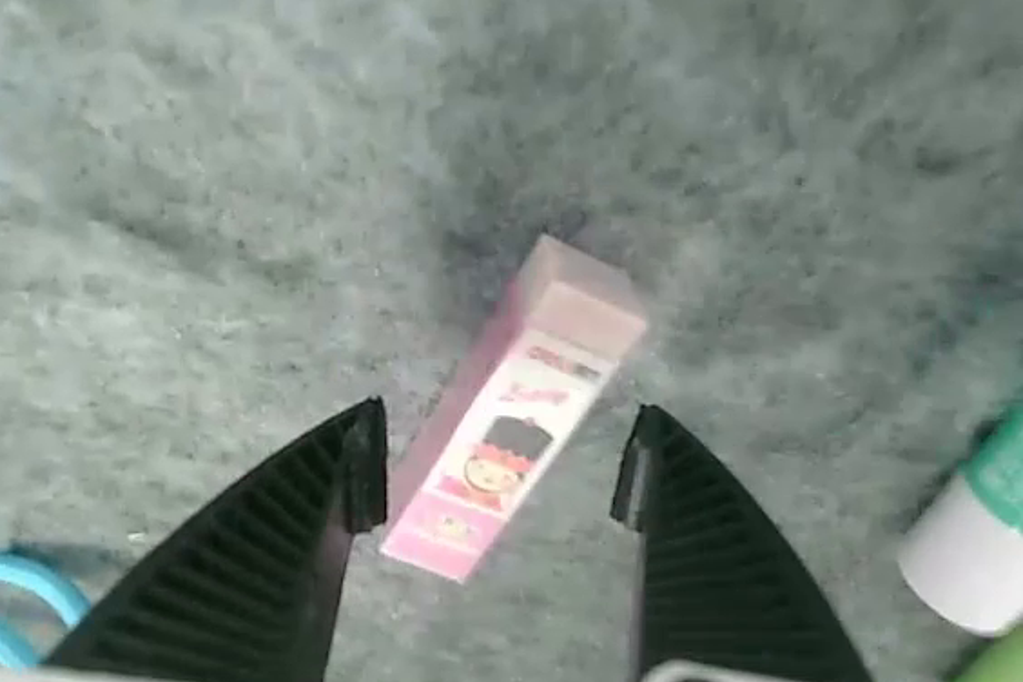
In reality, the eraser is 2.2 centimetres wide.
